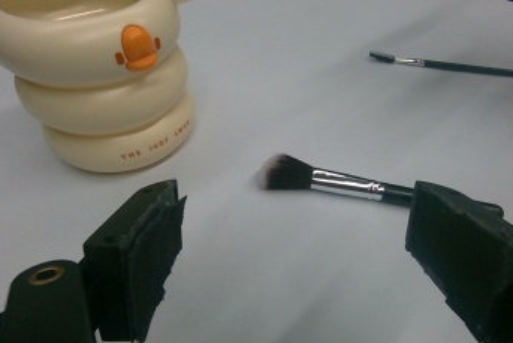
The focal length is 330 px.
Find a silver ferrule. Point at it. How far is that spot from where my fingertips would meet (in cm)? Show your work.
Where the fingertips would meet: pixel (294, 201), depth ≈ 11.4 cm
Silver ferrule: pixel (335, 183), depth ≈ 21.6 cm
Forward = object depth - fingertip depth = 21.6 - 11.4 = 10.2 cm
Right of the fingertips ≈ 3.6 cm
Down from the fingertips ≈ -0.5 cm
Straight-line distance = √(forward² + right² + down²) = √(10.2² + 3.6² + (-0.5)²) = 10.8 cm
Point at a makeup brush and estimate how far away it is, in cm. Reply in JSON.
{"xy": [286, 174], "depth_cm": 21.4}
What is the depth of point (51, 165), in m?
0.228
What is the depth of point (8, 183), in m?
0.216
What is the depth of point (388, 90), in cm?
30.2
